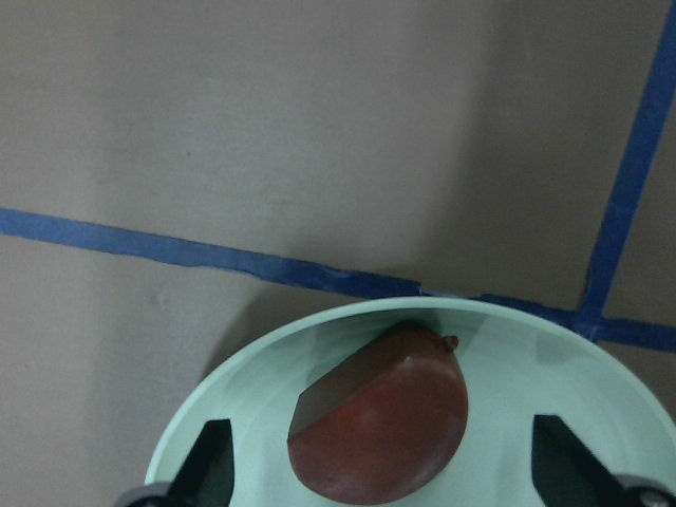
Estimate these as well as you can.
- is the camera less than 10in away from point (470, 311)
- yes
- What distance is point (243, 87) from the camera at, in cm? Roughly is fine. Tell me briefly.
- Measured from the camera, point (243, 87) is 16cm away.
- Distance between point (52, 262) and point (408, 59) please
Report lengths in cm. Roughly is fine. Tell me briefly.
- From point (52, 262) to point (408, 59) it is 15cm.
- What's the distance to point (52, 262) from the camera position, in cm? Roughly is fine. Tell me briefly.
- Measured from the camera, point (52, 262) is 18cm away.
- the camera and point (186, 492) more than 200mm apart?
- no
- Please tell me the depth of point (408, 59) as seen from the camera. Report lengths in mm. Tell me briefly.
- The estimated depth of point (408, 59) from the camera is 158mm.
